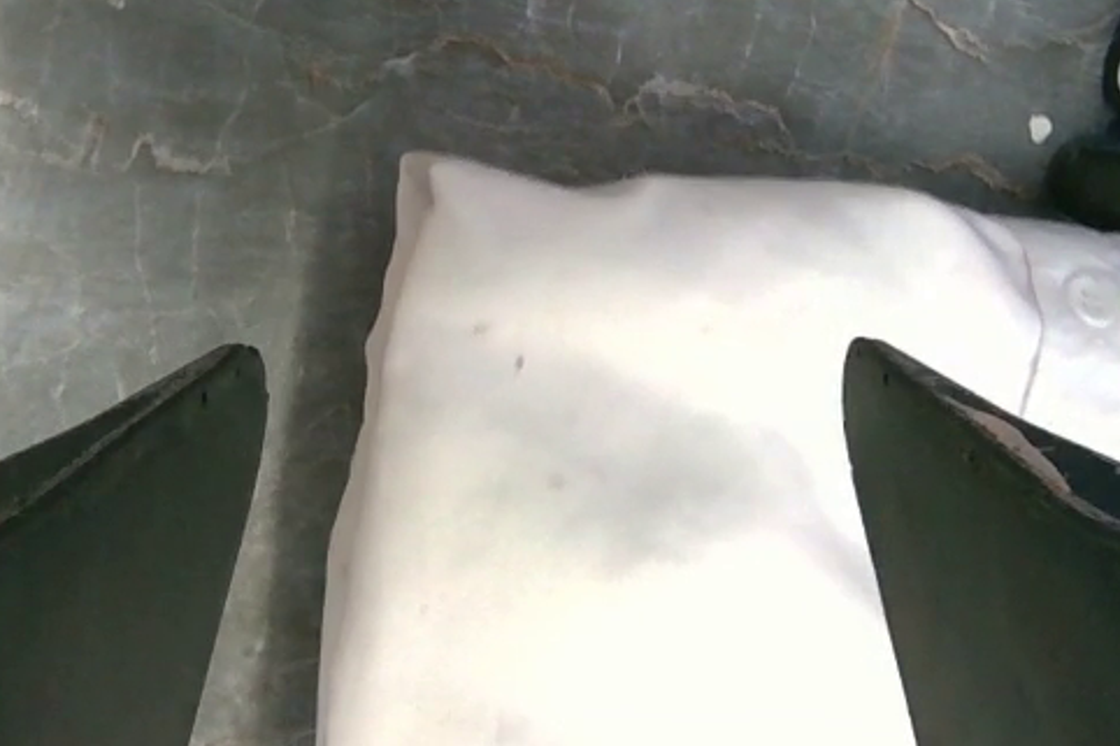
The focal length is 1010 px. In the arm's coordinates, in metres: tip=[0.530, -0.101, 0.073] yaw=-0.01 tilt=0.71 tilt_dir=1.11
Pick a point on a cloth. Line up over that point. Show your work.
Cloth: pixel (605, 600)
Spot straight below the gripper: (512, 326)
Offset right in the image ≈ 0.016 m
Offset up in the image ≈ -0.054 m
Image right, in the arm's axes = (cos(yaw), sin(yaw)) = (cos(-0.01), sin(-0.01)) = (1.000, -0.010)
Image up, in the arm's axes = (-sin(yaw), cos(yaw)) = (0.010, 1.000)
Move = offset right × image right + offset up × image up = 0.016 × (1.000, -0.010) + (-0.054) × (0.010, 1.000) = (0.015, -0.054) m
Target = tip + move = (0.530, -0.101) + (0.015, -0.054) = (0.545, -0.155) m
Distance to move = √(0.015² + (-0.054)²) = 0.056 m
Lined up already (within 0.02 m)? 0.056 ≥ 0.02, so no
